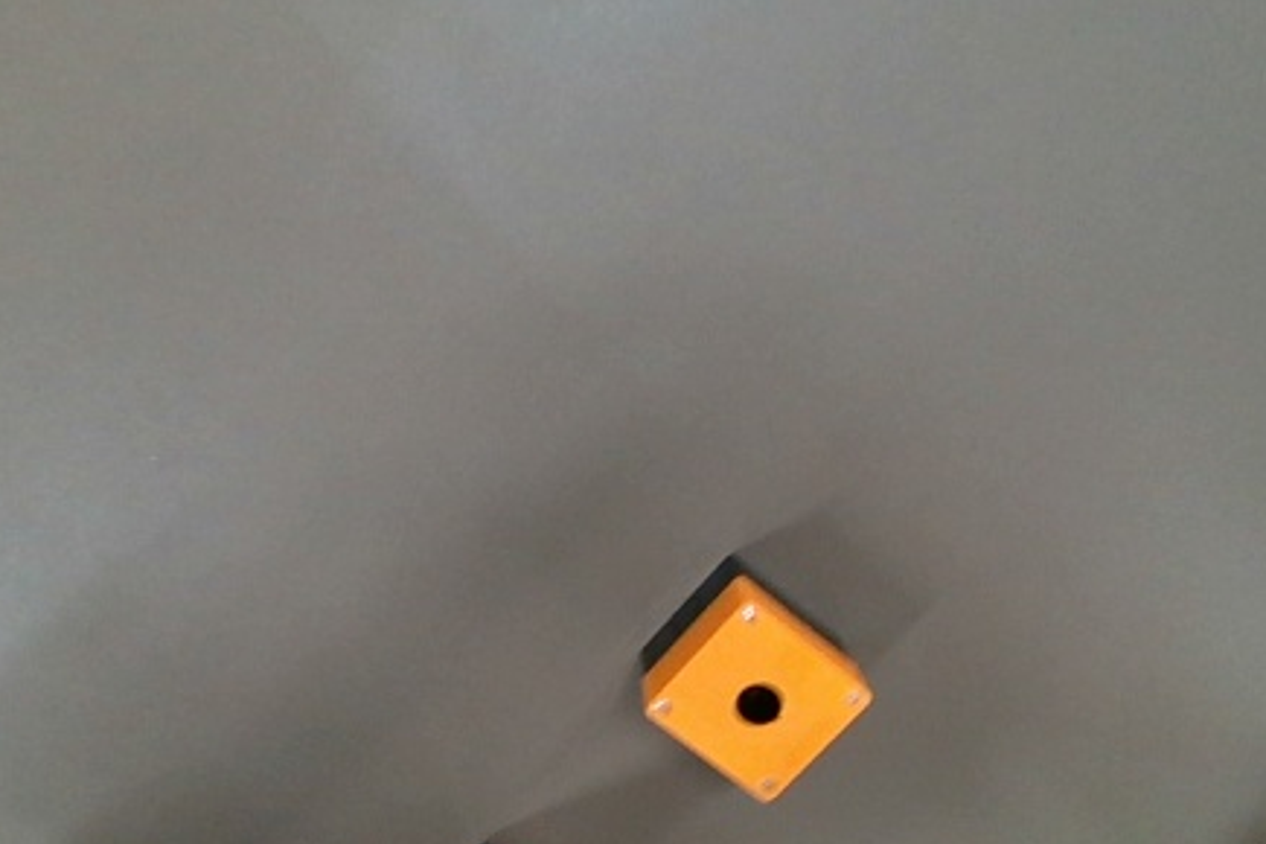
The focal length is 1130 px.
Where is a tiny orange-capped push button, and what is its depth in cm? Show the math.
Pixel: (758, 694)
Endpoints: (690, 750), (805, 622)
Apparent span = √((805 - 690)² + (750 - 622)²) = 172 px
Physical span ≈ 7.9 cm
Distance from the camera = focal length × physical span / apparent span = 1130 × 7.9 / 172 = 51.9 cm
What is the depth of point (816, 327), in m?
0.52
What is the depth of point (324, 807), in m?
0.60
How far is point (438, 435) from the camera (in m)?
0.54
